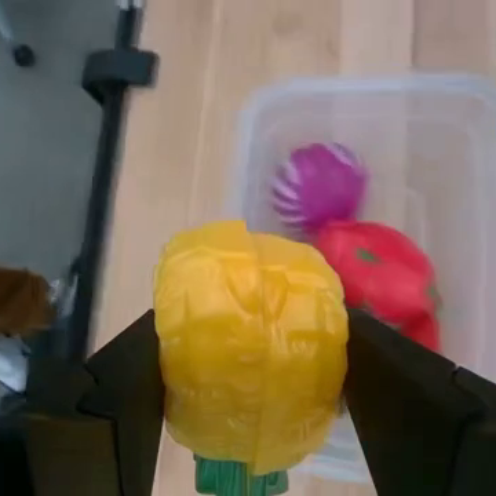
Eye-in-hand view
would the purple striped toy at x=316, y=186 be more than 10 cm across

No

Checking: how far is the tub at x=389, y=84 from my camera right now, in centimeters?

Approx. 20.8 cm

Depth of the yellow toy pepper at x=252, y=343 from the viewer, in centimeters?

Approx. 8.2 cm

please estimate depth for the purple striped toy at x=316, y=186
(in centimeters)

Approx. 23.7 cm

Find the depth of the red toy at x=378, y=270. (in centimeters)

Approx. 21.7 cm

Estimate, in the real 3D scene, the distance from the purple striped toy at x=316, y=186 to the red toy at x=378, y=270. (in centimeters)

Approx. 5.4 cm

